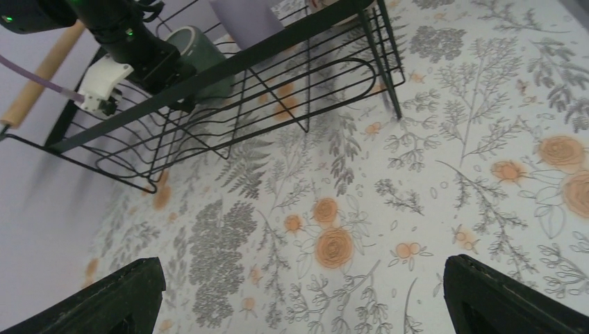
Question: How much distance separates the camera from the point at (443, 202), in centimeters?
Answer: About 26.0 centimeters.

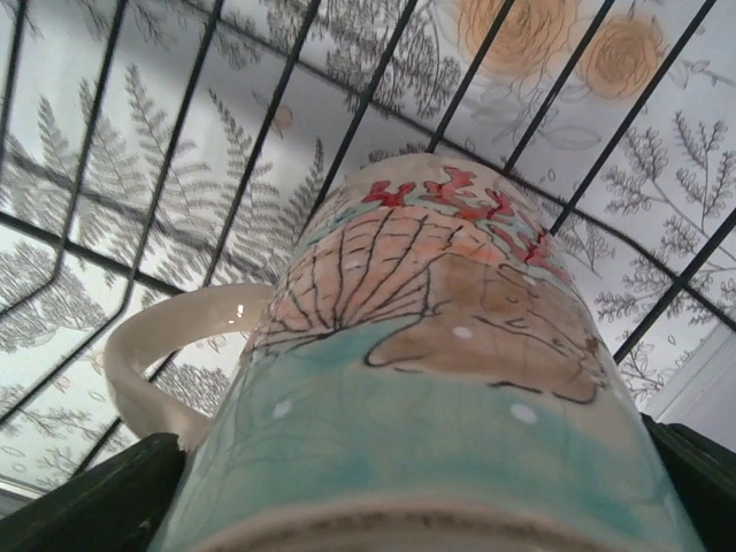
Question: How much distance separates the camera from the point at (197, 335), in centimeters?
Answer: About 17.2 centimeters.

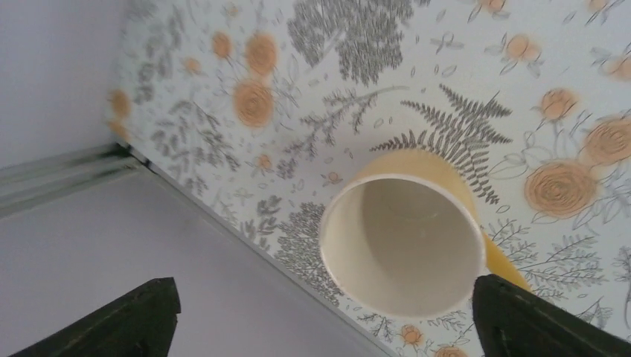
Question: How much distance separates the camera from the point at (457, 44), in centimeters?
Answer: About 21.1 centimeters.

